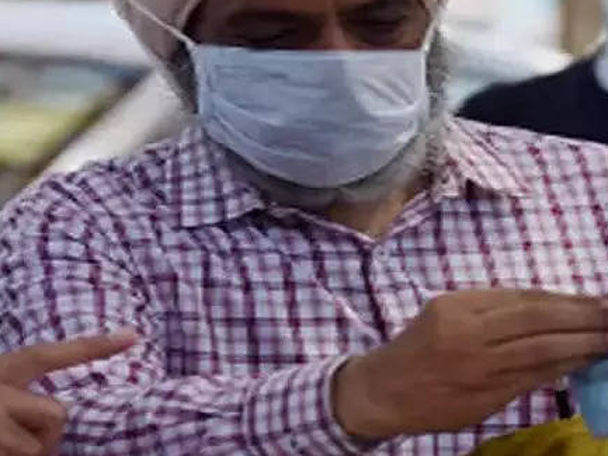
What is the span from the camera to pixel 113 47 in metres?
6.51

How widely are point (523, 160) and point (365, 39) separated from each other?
0.71 ft

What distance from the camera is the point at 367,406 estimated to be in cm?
227

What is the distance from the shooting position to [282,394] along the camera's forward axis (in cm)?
233

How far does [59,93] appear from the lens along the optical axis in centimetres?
649

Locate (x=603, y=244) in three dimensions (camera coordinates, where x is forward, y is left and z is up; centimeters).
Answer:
(276, -30, -2)

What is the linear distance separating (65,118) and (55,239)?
3.87 meters

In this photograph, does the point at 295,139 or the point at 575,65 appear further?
the point at 575,65

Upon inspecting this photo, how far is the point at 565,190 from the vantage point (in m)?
2.79

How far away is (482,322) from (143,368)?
42 centimetres

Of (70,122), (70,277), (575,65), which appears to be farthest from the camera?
(70,122)

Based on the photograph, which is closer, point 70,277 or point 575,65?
point 70,277

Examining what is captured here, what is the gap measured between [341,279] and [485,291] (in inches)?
17.1

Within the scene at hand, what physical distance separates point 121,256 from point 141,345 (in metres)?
0.12

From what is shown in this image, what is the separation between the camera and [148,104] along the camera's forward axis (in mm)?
6338

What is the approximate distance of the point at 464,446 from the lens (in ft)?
8.67

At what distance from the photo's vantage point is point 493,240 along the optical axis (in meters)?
2.73

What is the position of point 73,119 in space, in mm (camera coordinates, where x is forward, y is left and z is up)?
(6422, 552, 259)

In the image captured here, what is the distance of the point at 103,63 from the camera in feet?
21.3

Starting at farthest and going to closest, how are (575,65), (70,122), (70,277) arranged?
(70,122), (575,65), (70,277)

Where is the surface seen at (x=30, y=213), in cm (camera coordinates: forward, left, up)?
(264, 27, 1)

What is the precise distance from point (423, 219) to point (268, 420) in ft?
1.51

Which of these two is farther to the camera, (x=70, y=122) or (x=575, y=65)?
(x=70, y=122)
